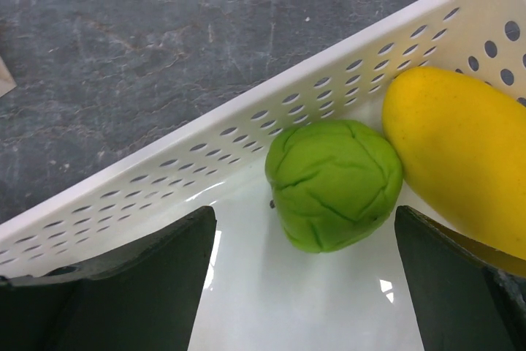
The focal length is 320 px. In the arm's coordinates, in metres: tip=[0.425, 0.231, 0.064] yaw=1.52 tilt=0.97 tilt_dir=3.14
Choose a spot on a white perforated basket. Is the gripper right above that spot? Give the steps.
White perforated basket: at (220, 156)
Where the gripper would land: (304, 212)
Offset right in the picture ≈ -0.044 m
Offset up in the picture ≈ 0.028 m
Picture right, in the arm's axes = (cos(yaw), sin(yaw)) = (cos(1.52), sin(1.52)) = (0.051, 0.999)
Picture up, in the arm's axes = (-sin(yaw), cos(yaw)) = (-0.999, 0.051)
Move = offset right × picture right + offset up × picture up = -0.044 × (0.051, 0.999) + 0.028 × (-0.999, 0.051) = (-0.030, -0.043) m
Goal = tip + move = (0.425, 0.231) + (-0.030, -0.043) = (0.395, 0.188) m
Distance to move = √((-0.030)² + (-0.043)²) = 0.052 m
Lined up (within 0.02 m)? 0.052 ≥ 0.02, so no
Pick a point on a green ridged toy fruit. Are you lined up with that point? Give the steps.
Green ridged toy fruit: at (332, 183)
Where the gripper would land: (304, 212)
Offset right in the picture ≈ 0.012 m
Offset up in the picture ≈ 0.013 m
Picture right, in the arm's axes = (cos(yaw), sin(yaw)) = (cos(1.52), sin(1.52)) = (0.051, 0.999)
Picture up, in the arm's axes = (-sin(yaw), cos(yaw)) = (-0.999, 0.051)
Move = offset right × picture right + offset up × picture up = 0.012 × (0.051, 0.999) + 0.013 × (-0.999, 0.051) = (-0.012, 0.013) m
Goal = tip + move = (0.425, 0.231) + (-0.012, 0.013) = (0.413, 0.244) m
Distance to move = √((-0.012)² + 0.013²) = 0.018 m
Lined up (within 0.02 m)? 0.018 < 0.02, so yes
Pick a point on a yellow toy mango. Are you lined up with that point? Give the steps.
Yellow toy mango: at (497, 168)
Where the gripper would land: (304, 212)
Offset right in the picture ≈ 0.075 m
Offset up in the picture ≈ 0.018 m
Picture right, in the arm's axes = (cos(yaw), sin(yaw)) = (cos(1.52), sin(1.52)) = (0.051, 0.999)
Picture up, in the arm's axes = (-sin(yaw), cos(yaw)) = (-0.999, 0.051)
Move = offset right × picture right + offset up × picture up = 0.075 × (0.051, 0.999) + 0.018 × (-0.999, 0.051) = (-0.014, 0.076) m
Goal = tip + move = (0.425, 0.231) + (-0.014, 0.076) = (0.411, 0.307) m
Distance to move = √((-0.014)² + 0.076²) = 0.077 m
Lined up (within 0.02 m)? 0.077 ≥ 0.02, so no
